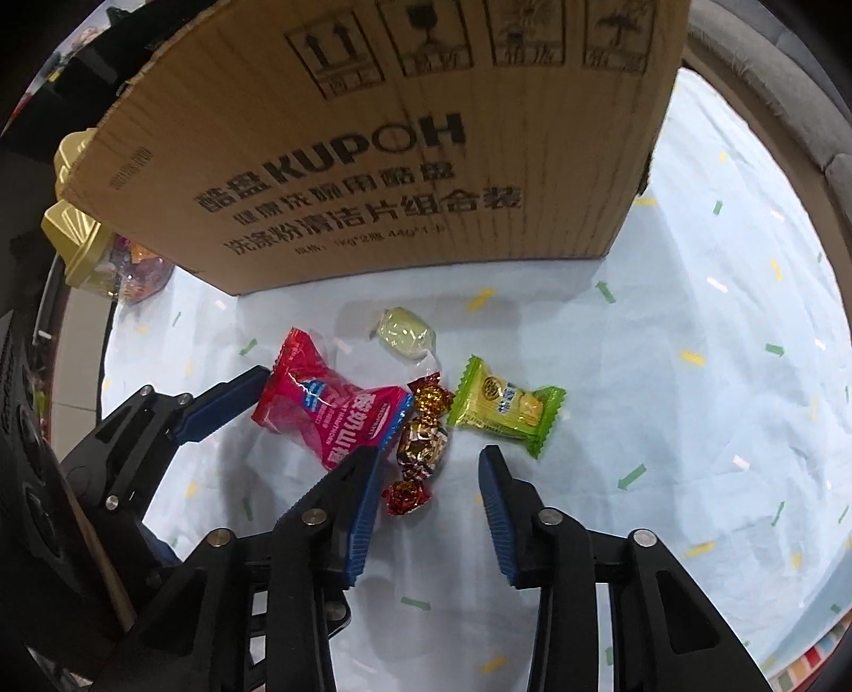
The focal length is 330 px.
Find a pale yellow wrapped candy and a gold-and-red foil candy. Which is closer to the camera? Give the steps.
Pale yellow wrapped candy: pixel (404, 333), depth ≈ 15.2 cm
Gold-and-red foil candy: pixel (420, 447), depth ≈ 13.1 cm
Depths: 13.1 < 15.2
Answer: gold-and-red foil candy
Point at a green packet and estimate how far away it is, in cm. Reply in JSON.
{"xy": [506, 408], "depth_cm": 12.9}
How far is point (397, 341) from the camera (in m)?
0.153
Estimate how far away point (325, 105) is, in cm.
6.2
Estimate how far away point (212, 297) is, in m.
0.205
